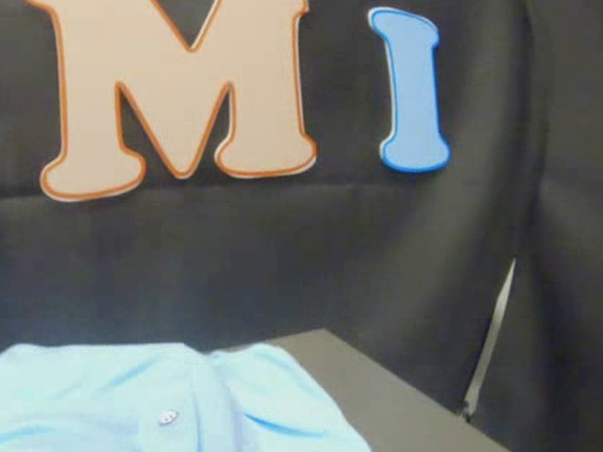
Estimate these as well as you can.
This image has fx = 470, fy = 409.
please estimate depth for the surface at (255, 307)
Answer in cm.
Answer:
Around 61 cm.
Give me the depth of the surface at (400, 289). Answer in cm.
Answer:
I'd estimate 76 cm.
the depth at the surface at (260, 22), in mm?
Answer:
Its depth is about 520 mm.
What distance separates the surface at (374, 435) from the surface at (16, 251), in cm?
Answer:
Approximately 42 cm.
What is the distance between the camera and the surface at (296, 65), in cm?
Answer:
56 cm.
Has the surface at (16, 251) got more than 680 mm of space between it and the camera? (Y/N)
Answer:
N
